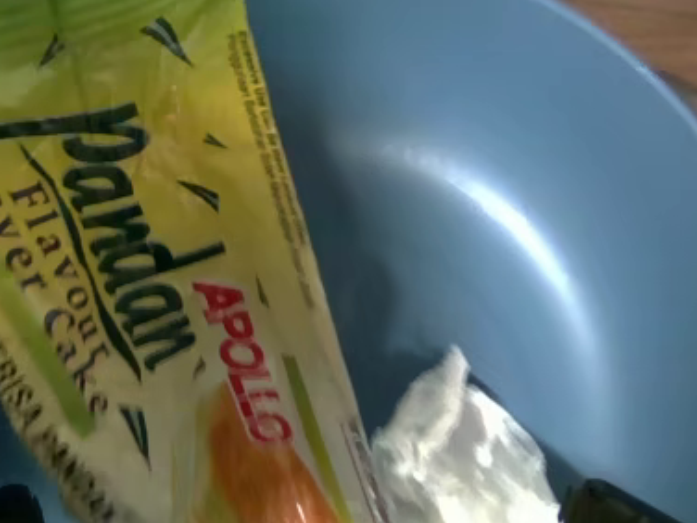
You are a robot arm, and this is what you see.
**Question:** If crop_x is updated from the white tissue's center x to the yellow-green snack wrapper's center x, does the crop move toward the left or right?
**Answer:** left

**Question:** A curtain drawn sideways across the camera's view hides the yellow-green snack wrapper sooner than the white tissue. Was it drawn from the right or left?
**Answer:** left

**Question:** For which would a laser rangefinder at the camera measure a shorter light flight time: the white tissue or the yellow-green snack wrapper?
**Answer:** the yellow-green snack wrapper

